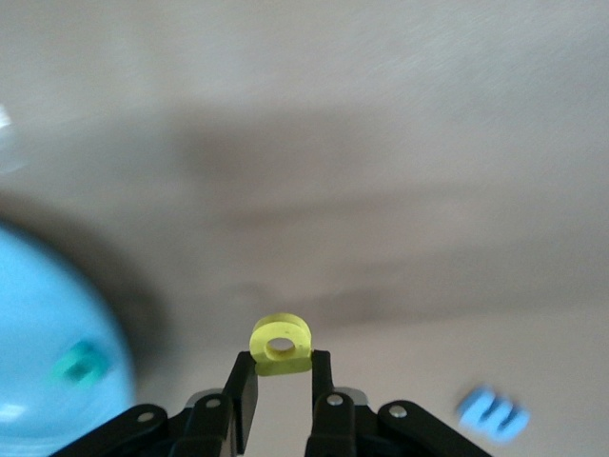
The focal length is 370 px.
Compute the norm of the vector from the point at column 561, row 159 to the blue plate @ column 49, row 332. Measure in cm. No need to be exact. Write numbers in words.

twenty-nine centimetres

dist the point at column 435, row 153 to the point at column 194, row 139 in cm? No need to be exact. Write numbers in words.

eleven centimetres

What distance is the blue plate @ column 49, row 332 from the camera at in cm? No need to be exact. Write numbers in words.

twenty-one centimetres

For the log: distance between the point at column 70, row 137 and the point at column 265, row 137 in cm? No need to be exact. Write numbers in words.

ten centimetres

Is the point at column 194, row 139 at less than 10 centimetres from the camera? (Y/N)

N

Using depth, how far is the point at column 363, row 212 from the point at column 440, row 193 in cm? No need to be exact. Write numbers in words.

four centimetres

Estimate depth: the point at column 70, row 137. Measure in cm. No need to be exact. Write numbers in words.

eighteen centimetres

